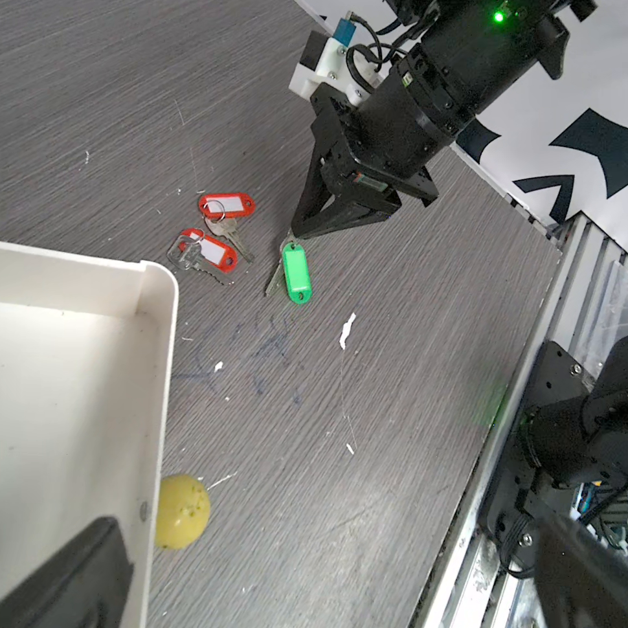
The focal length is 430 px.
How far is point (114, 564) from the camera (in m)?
0.095
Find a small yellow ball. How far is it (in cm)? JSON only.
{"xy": [182, 510], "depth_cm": 18.0}
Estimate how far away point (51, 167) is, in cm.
33.1
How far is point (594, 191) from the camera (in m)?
0.557
